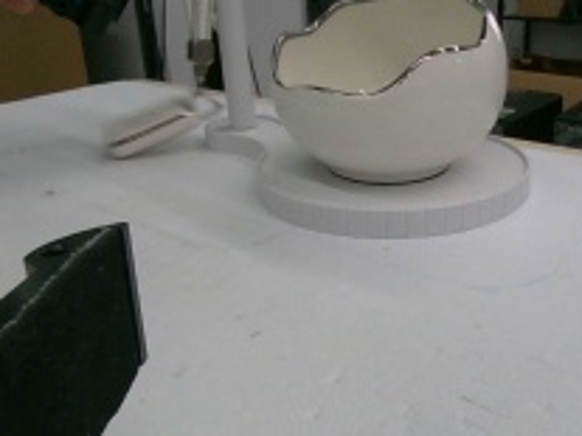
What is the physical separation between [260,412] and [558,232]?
0.18m

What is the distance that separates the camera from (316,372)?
0.21m

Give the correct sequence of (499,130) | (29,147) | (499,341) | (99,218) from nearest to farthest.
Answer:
1. (499,341)
2. (99,218)
3. (29,147)
4. (499,130)

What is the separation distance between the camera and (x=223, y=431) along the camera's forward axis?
0.19m

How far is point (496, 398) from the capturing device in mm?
191

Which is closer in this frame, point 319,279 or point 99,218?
point 319,279

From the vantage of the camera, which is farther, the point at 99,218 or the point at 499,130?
the point at 499,130

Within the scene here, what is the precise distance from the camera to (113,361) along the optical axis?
89mm

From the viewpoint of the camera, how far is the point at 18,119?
605 mm

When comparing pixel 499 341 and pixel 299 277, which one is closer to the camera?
pixel 499 341

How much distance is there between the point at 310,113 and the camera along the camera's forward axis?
31.7cm

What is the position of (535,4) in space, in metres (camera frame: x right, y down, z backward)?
(1.191, -1.043, -2.855)

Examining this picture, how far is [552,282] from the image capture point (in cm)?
25.3

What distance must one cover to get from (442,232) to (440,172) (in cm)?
5.6

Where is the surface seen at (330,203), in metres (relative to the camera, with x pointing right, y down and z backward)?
(0.021, -0.007, -0.316)

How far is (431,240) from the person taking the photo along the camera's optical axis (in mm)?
299

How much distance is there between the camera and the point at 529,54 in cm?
299.2

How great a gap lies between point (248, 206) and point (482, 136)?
138mm

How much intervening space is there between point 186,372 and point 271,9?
255.0cm

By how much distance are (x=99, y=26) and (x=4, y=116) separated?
26.4cm

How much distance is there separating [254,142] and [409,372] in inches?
10.34

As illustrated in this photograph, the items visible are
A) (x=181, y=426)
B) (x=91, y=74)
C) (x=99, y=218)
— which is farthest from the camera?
(x=91, y=74)

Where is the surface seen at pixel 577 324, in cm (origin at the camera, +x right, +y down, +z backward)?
(11.0, 4.1, -22.2)
